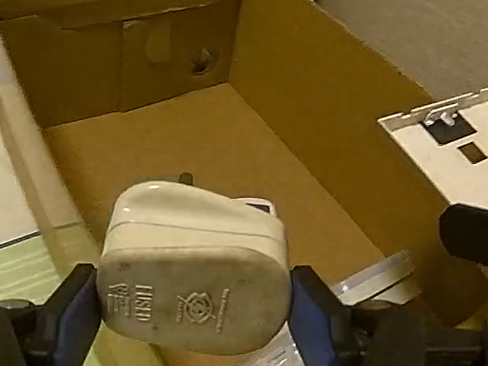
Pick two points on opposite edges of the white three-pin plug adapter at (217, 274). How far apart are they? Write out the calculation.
True size ≈ 4.4 cm
Edges: (103, 249), (291, 291)
Size in pixels = √((291 − 103)² + (291 − 249)²) = 193 px
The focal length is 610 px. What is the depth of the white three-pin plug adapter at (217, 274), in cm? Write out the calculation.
Distance from the camera = focal length × true size ÷ size in pixels = 610 × 4.4 ÷ 193 = 13.9 cm
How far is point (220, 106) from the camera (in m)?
0.523
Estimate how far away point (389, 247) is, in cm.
40.5
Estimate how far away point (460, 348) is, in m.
0.089
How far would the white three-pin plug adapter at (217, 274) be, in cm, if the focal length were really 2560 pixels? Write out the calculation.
Distance from the camera = focal length × true size ÷ size in pixels = 2560 × 4.4 ÷ 193 = 58.4 cm
